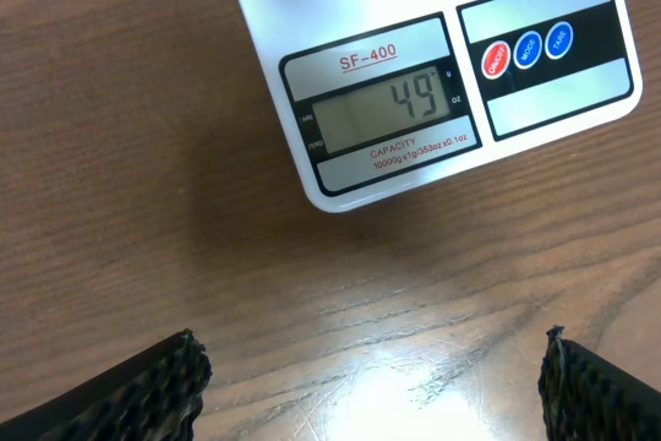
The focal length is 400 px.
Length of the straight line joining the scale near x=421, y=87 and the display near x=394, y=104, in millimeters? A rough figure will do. Measured in 3D, the distance from the scale near x=421, y=87 to the display near x=394, y=104 is 13 mm.
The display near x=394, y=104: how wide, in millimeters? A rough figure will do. The display near x=394, y=104 has a width of 19 mm.
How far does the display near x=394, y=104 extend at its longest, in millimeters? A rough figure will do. From one end to the other, the display near x=394, y=104 is roughly 50 mm.
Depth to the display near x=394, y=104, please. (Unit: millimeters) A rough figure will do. The z-distance from the camera to the display near x=394, y=104 is 153 mm.
